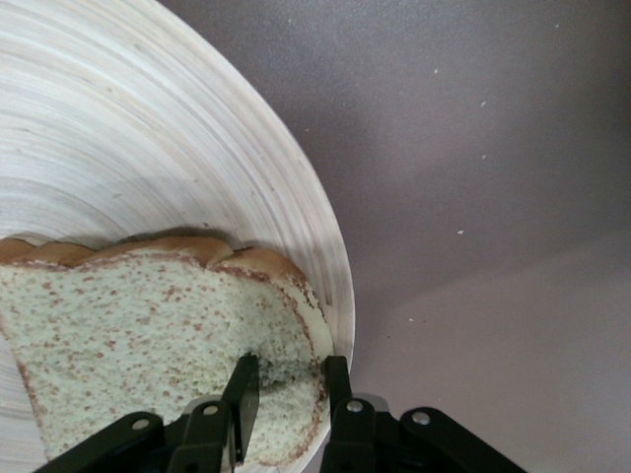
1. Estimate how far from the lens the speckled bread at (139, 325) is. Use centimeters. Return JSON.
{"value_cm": 16.0}
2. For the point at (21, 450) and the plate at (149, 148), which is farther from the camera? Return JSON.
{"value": "point at (21, 450)"}
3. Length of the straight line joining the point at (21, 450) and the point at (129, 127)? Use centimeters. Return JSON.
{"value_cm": 19.2}
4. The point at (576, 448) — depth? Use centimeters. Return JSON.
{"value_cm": 26.9}
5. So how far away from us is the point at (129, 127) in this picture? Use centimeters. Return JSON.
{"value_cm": 14.0}
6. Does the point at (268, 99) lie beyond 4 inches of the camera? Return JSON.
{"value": true}
